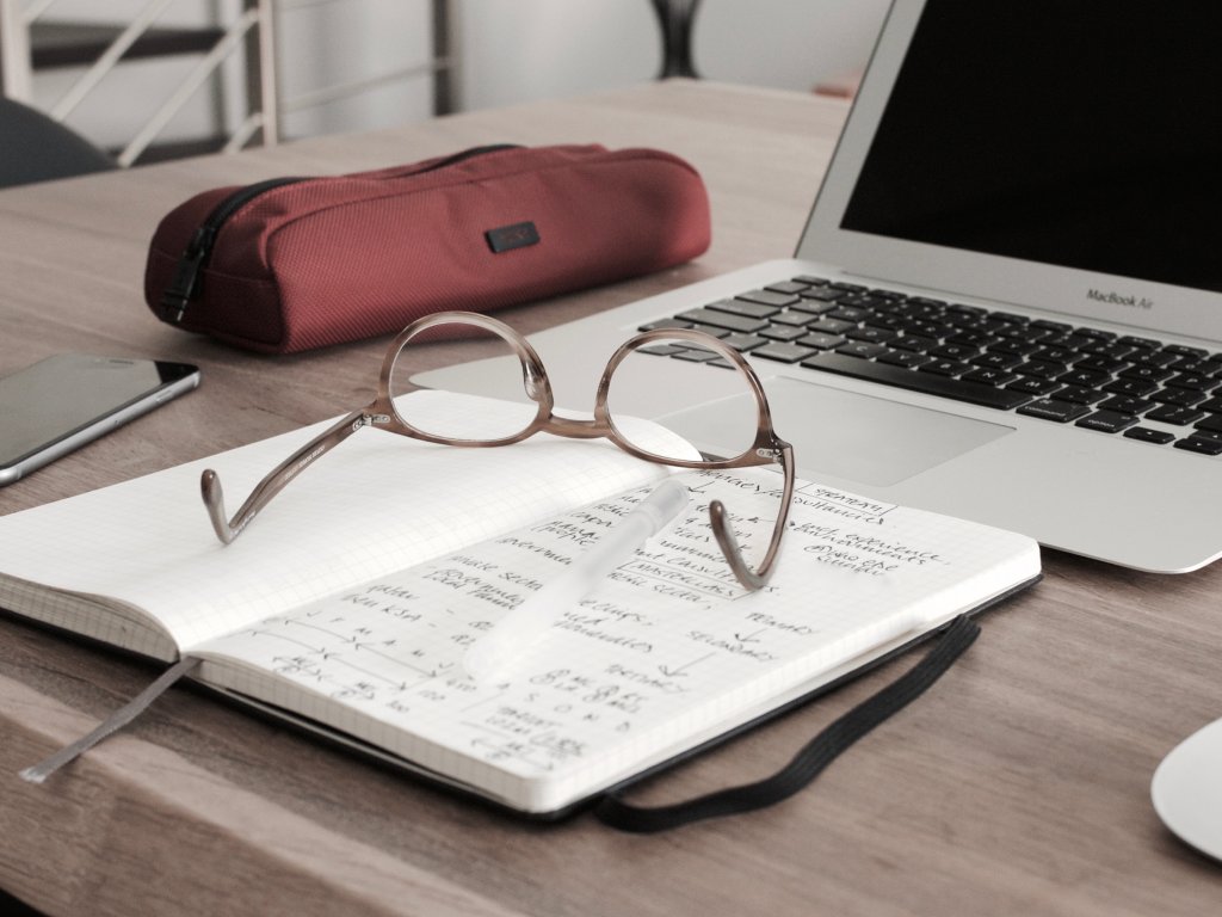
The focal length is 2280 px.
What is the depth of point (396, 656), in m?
0.520
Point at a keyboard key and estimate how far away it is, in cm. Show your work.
Location: (917, 380)
Endpoints: (802, 361), (1024, 402)
Size in the image = sqrt((1024 - 802)^2 + (402 - 361)^2) = 226 px
True size: about 7.3 cm
Distance from the camera = focal length * true size / size in the image = 2280 * 7.3 / 226 = 73.6 cm
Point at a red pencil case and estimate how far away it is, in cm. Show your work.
Location: (418, 244)
Endpoints: (144, 283), (707, 199)
Size in the image = sqrt((707 - 144)^2 + (283 - 199)^2) = 569 px
True size: about 20.5 cm
Distance from the camera = focal length * true size / size in the image = 2280 * 20.5 / 569 = 82.1 cm
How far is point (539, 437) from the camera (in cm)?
64.9
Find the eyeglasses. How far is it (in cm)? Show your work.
Location: (557, 424)
Endpoints: (205, 473), (792, 449)
Size in the image = sqrt((792 - 205)^2 + (473 - 449)^2) = 587 px
True size: about 16.1 cm
Distance from the camera = focal length * true size / size in the image = 2280 * 16.1 / 587 = 62.5 cm
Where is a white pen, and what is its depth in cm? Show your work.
Location: (573, 580)
Endpoints: (468, 674), (685, 488)
Size in the image = sqrt((685 - 468)^2 + (674 - 488)^2) = 286 px
True size: about 6.8 cm
Distance from the camera = focal length * true size / size in the image = 2280 * 6.8 / 286 = 54.2 cm
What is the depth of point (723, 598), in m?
0.551
